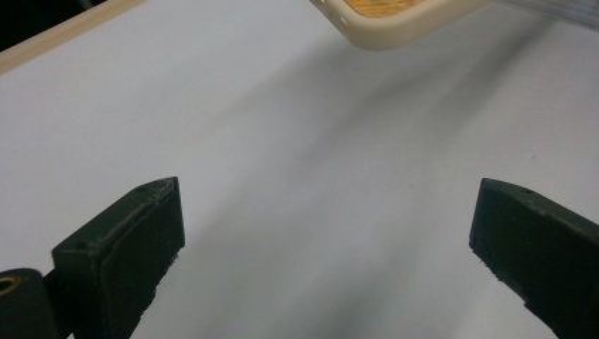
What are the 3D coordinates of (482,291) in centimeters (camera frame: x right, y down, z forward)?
(8.5, 5.7, 14.2)

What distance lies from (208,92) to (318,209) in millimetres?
133

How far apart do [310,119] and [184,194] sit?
9.5cm

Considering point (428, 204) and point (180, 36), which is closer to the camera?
point (428, 204)

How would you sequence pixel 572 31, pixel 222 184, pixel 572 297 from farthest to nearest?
pixel 572 31
pixel 222 184
pixel 572 297

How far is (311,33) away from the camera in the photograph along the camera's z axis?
264 mm

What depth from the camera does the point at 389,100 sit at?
212 mm

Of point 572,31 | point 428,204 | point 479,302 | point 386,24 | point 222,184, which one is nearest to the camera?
point 386,24

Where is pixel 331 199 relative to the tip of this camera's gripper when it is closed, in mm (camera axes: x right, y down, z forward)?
(8, 10, 62)

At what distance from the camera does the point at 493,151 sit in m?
0.181

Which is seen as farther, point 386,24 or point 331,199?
point 331,199

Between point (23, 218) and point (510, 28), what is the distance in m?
0.371

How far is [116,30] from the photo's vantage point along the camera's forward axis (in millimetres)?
301

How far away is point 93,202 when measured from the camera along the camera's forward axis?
19.3 cm

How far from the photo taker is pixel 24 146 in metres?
0.228

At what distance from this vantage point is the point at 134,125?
0.226 m

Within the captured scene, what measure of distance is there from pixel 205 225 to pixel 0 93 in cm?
24.6

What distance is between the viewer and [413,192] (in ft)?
0.566

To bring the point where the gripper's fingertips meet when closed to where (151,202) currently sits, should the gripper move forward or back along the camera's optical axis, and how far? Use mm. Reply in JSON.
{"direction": "back", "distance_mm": 36}

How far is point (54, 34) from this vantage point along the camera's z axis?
0.309 m

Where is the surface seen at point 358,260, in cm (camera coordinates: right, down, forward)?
(3.0, 4.6, 15.6)

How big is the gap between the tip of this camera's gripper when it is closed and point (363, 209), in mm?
64

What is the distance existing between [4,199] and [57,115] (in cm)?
7.6

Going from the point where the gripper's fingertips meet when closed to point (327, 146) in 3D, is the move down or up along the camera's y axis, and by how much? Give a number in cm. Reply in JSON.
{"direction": "up", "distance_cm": 2.2}

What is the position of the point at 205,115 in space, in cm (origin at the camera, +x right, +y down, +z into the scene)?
(-6.9, -4.0, 22.4)

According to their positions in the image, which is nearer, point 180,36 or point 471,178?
point 471,178

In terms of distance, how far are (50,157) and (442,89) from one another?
28.3 cm
